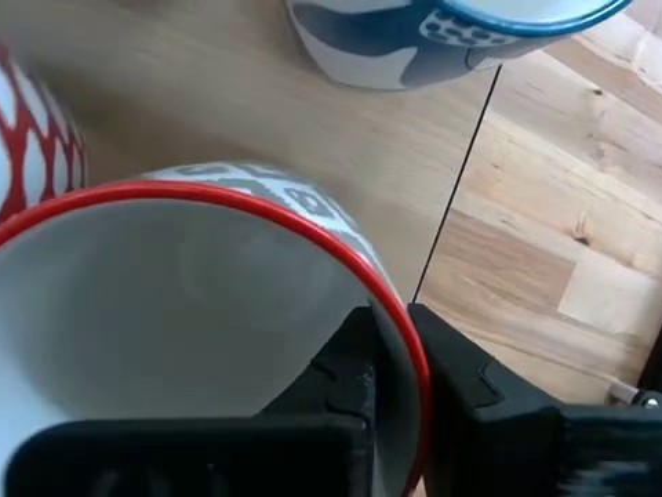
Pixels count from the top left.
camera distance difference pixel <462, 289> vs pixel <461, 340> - 17.5 cm
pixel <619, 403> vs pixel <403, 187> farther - pixel <619, 403>
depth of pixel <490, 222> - 25.7 cm
